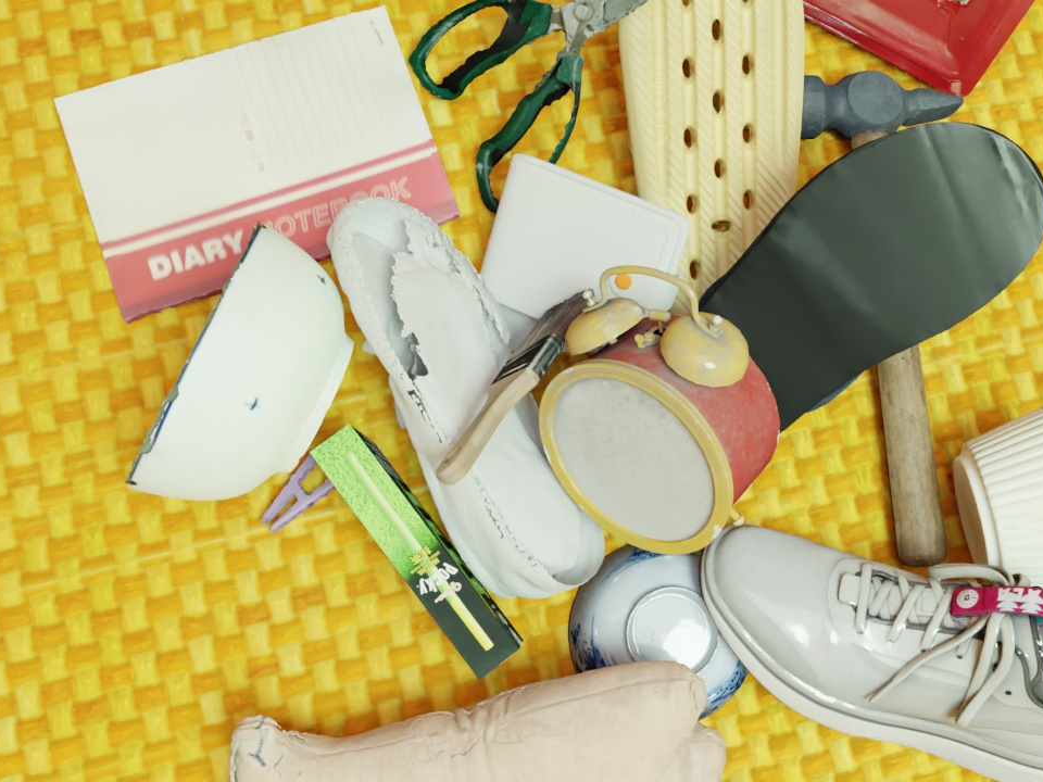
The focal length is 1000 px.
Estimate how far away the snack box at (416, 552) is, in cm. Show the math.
Opposite edges: (332, 436), (503, 663)
Physical size across the line of sight ≈ 15.8 cm
Size in the image = √((503 - 332)² + (663 - 436)²) = 284 px
Depth = focal length × physical size / size in the image = 1000 × 15.8 / 284 = 55.6 cm
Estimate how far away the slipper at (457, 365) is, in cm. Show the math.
Opposite edges: (371, 198), (553, 595)
Physical size across the line of sight ≈ 24.7 cm
Size in the image = √((553 - 371)² + (595 - 198)²) = 437 px
Depth = focal length × physical size / size in the image = 1000 × 24.7 / 437 = 56.5 cm
